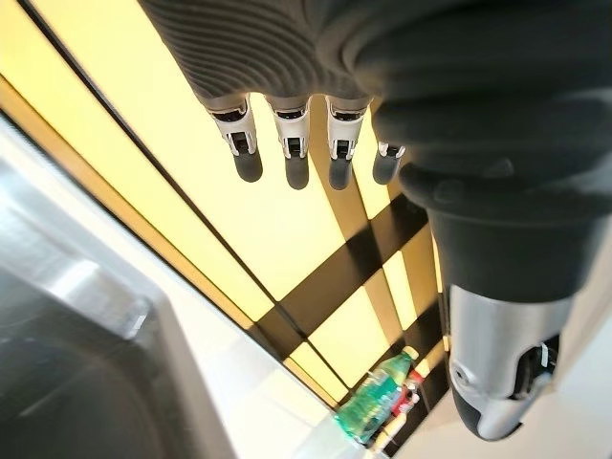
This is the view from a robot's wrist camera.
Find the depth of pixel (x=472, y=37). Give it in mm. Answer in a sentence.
Seen from the camera, pixel (x=472, y=37) lies at a depth of 47 millimetres.
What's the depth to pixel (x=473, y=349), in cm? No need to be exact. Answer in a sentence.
The depth of pixel (x=473, y=349) is 8 centimetres.
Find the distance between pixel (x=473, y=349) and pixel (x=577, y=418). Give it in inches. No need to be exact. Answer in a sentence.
Measured in 3D, the distance from pixel (x=473, y=349) to pixel (x=577, y=418) is 59 inches.
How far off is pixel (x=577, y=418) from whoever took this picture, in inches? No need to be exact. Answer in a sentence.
The depth of pixel (x=577, y=418) is 43 inches.
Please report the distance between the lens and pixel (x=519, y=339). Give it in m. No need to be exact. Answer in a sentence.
The camera is separated from pixel (x=519, y=339) by 0.07 metres.
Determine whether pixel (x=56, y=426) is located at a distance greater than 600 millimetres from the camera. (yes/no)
No
